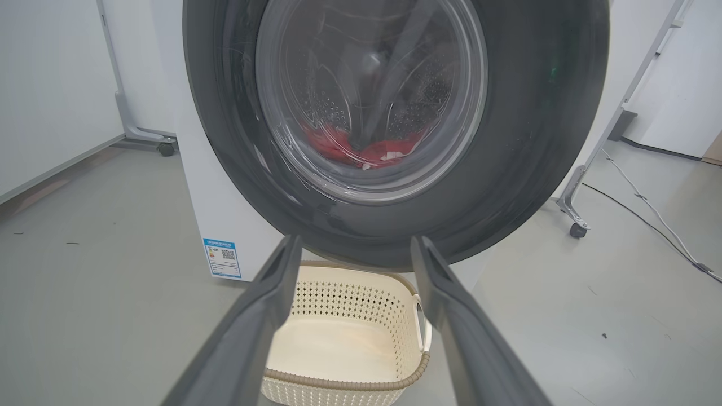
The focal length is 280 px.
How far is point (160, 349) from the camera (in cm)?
45.3
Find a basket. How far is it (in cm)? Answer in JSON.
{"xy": [350, 350], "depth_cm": 51.8}
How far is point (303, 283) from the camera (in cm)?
53.3
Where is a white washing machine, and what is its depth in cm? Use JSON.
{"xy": [384, 117], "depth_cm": 41.8}
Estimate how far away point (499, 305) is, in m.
0.712
